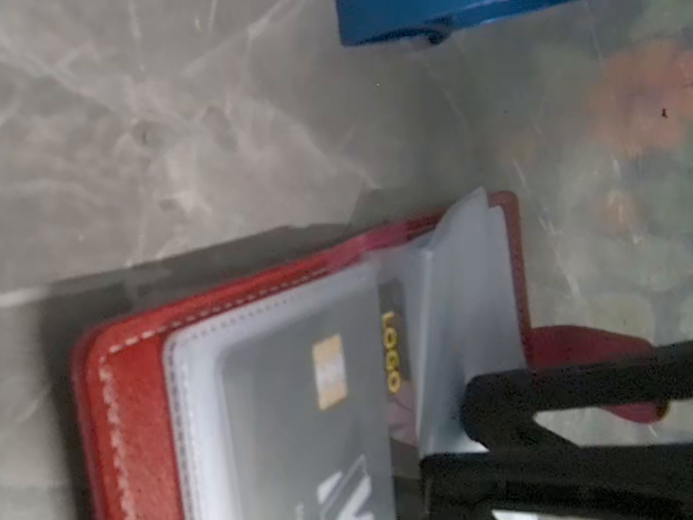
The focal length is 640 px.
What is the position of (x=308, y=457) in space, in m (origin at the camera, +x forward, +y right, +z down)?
(0.113, -0.007, 0.033)

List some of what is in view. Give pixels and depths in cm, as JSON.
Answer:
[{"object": "grey VIP credit card", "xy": [323, 504], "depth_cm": 11.6}]

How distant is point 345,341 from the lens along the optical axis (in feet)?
0.408

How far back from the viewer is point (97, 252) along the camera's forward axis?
0.281 ft

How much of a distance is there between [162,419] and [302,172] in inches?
2.25

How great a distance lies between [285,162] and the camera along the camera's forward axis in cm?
12.3

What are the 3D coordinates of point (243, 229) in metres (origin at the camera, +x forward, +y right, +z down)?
(0.112, -0.018, -0.005)

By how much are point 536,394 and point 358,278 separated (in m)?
0.053

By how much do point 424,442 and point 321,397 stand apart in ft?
0.131

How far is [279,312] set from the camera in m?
0.108

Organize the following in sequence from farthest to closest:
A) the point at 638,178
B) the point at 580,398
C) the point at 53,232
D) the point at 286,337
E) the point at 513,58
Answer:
the point at 638,178
the point at 513,58
the point at 580,398
the point at 286,337
the point at 53,232

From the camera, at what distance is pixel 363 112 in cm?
14.7

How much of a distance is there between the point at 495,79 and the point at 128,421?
15.8 cm

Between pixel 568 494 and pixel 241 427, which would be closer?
pixel 241 427

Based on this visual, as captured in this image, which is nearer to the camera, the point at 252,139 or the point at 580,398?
the point at 252,139

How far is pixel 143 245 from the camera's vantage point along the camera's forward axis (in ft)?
0.305

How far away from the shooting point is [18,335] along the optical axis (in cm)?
7.5

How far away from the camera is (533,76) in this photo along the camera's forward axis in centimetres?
23.4
